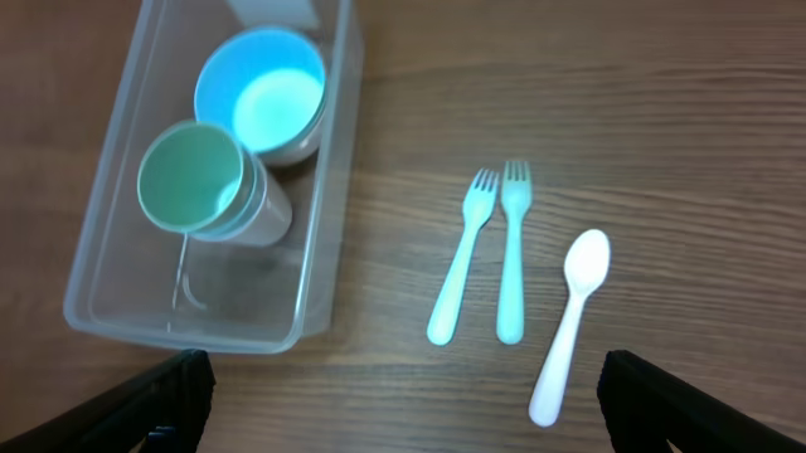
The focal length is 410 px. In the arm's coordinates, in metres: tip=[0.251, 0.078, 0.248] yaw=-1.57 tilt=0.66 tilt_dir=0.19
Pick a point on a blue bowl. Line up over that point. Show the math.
Blue bowl: pixel (262, 98)
Going straight down, the gripper lands at: (443, 333)
Offset right in the image ≈ -0.176 m
Offset up in the image ≈ 0.222 m
Image right, in the arm's axes = (cos(yaw), sin(yaw)) = (cos(-1.57), sin(-1.57)) = (0.001, -1.000)
Image up, in the arm's axes = (-sin(yaw), cos(yaw)) = (1.000, 0.001)
Move = offset right × image right + offset up × image up = -0.176 × (0.001, -1.000) + 0.222 × (1.000, 0.001) = (0.222, 0.176) m
Goal = tip + move = (0.251, 0.078) + (0.222, 0.176) = (0.473, 0.254) m
Distance to move = √(0.222² + 0.176²) = 0.283 m
Lined up already (within 0.02 m)? 0.283 ≥ 0.02, so no
